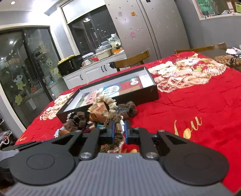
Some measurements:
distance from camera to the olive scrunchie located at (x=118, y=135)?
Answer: Looks like 125 mm.
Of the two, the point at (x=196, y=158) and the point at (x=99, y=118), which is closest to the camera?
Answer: The point at (x=196, y=158).
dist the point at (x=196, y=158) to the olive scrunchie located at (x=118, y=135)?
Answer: Somewhere around 93 mm.
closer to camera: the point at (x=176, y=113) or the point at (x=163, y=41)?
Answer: I'd say the point at (x=176, y=113).
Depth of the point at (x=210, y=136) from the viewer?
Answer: Roughly 118 mm.
